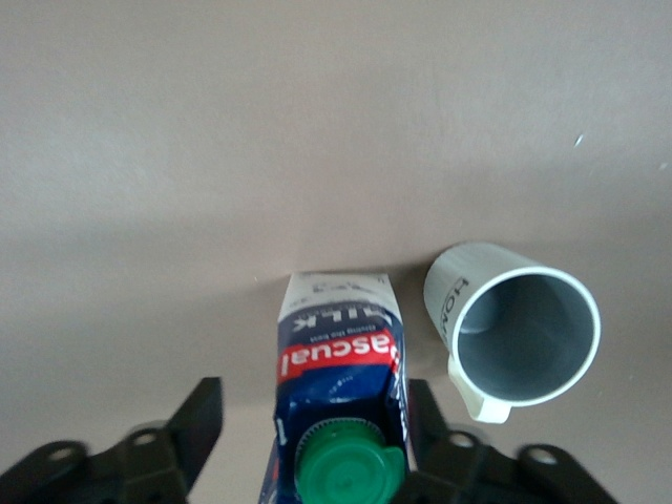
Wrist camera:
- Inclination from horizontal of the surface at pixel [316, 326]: 89 deg
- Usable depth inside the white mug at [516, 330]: 9 cm
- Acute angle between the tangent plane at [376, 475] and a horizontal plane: 8 deg
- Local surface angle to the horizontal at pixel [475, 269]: 89 deg
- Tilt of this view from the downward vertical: 11 deg
